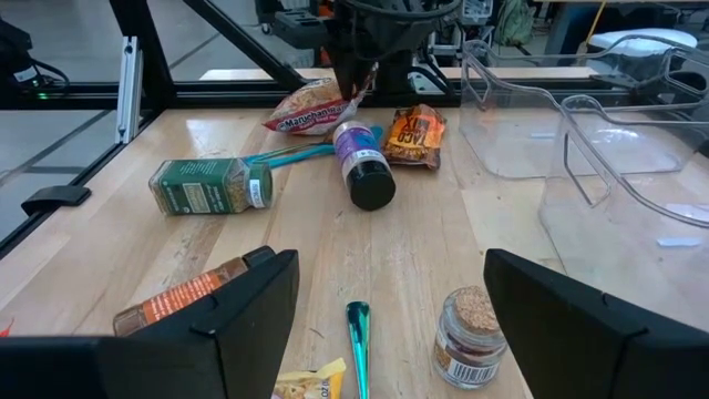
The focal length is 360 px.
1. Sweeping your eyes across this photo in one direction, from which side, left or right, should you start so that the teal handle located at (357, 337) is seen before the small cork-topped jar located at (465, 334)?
left
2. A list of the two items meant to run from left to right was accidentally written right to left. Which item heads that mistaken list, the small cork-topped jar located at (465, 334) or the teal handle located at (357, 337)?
the small cork-topped jar
